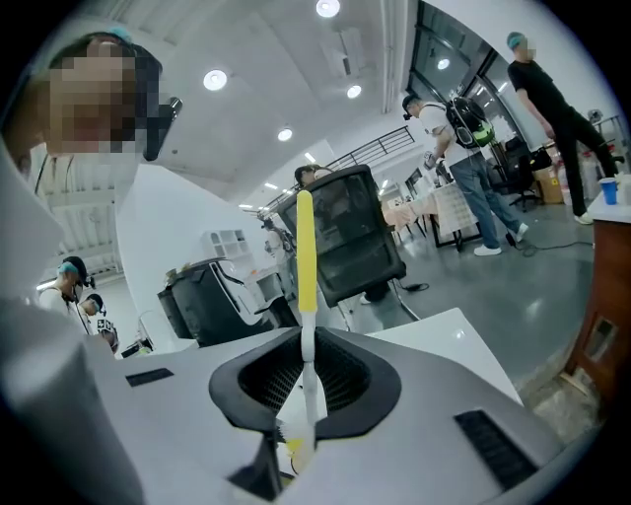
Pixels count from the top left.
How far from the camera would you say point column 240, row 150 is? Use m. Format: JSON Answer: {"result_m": 4.39}
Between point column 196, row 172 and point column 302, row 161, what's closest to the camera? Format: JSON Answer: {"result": "point column 196, row 172"}
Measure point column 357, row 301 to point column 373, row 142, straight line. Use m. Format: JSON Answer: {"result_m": 5.86}
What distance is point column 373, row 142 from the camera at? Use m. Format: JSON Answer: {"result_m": 4.59}
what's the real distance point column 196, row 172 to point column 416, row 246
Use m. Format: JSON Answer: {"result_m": 7.01}
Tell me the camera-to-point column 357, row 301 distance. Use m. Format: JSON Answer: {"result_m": 1.50}
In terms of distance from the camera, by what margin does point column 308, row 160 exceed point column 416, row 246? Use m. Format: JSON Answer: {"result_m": 3.22}
